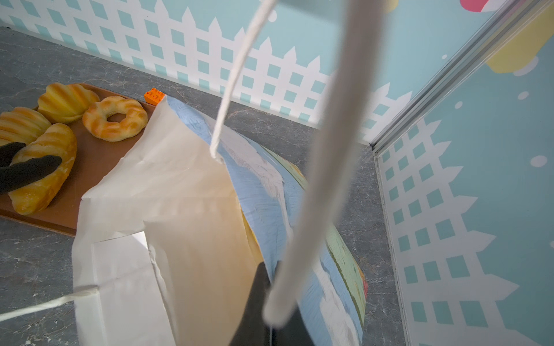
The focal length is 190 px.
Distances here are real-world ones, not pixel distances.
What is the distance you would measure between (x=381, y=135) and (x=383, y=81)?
160mm

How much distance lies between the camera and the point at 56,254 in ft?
0.904

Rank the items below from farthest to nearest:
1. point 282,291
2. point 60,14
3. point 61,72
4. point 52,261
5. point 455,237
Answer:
point 60,14 > point 61,72 > point 455,237 > point 52,261 > point 282,291

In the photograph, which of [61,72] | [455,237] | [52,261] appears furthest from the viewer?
[61,72]

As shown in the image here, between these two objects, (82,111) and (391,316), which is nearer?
(391,316)

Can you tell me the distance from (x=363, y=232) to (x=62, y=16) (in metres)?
0.850

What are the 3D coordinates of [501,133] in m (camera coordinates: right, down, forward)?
(0.371, -0.047, 0.311)

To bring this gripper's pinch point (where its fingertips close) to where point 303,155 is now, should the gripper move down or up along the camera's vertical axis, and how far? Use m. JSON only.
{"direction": "up", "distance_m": 0.074}

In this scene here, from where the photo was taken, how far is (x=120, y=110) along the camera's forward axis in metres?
0.402

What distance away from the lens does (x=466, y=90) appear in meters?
0.384

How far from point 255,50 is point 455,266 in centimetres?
55.7

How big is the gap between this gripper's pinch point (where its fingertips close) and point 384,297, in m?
0.380

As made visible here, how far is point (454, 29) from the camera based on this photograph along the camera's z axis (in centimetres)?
36.5

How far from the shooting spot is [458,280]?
318 mm

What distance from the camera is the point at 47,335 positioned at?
0.237 metres

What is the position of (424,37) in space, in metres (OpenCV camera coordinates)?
(0.303, -0.237, 0.383)

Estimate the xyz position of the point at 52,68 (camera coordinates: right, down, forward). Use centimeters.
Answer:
(-49.8, -20.5, 43.9)

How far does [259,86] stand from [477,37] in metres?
0.449

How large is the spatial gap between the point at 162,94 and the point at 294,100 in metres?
0.330

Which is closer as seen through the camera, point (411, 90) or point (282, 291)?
point (282, 291)

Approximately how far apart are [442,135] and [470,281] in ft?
0.859

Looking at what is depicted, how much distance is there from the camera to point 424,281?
1.221 feet

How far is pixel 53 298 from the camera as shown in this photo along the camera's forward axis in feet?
0.833

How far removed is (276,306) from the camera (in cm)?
6.8

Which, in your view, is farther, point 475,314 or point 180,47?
point 180,47

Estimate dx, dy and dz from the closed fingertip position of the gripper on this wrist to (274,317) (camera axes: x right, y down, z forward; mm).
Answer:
(2, -4, -31)

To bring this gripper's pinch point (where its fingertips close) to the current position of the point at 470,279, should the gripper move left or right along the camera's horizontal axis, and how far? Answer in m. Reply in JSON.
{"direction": "right", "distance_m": 0.312}
